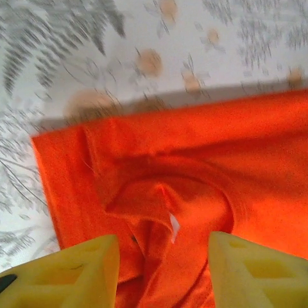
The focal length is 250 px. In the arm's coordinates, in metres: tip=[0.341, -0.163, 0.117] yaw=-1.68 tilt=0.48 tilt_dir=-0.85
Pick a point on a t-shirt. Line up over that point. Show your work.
T-shirt: at (247, 161)
Spot straight below the gripper: (128, 200)
Error right in the picture ≈ 0.099 m
Error up in the picture ≈ 0.016 m
Picture right, in the arm's axes = (cos(yaw), sin(yaw)) = (cos(-1.68), sin(-1.68)) = (-0.109, -0.994)
Picture up, in the arm's axes = (-sin(yaw), cos(yaw)) = (0.994, -0.109)
Move = error right × picture right + error up × picture up = 0.099 × (-0.109, -0.994) + 0.016 × (0.994, -0.109) = (0.005, -0.100) m
Goal = tip + move = (0.341, -0.163) + (0.005, -0.100) = (0.346, -0.263) m
Length of the move = √(0.005² + (-0.100)²) = 0.100 m
Already lined up (within 0.02 m)? 0.100 ≥ 0.02, so no
